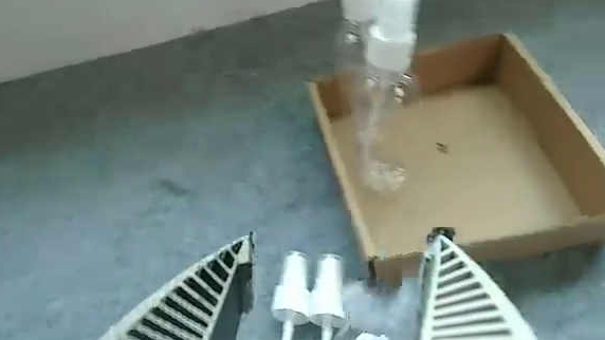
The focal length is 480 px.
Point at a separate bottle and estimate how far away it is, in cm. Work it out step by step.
Pixel: (389, 87)
Edges: (364, 82), (417, 87)
Size in pixels = sqrt((417 - 364)^2 + (87 - 82)^2) = 53 px
Actual size: about 3.1 cm
Distance = focal length * actual size / size in pixels = 480 * 3.1 / 53 = 28.1 cm
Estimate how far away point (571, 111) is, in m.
0.30
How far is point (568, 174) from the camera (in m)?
0.31
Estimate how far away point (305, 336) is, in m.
0.29
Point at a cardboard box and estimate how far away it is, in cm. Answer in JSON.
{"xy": [505, 165], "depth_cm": 33.2}
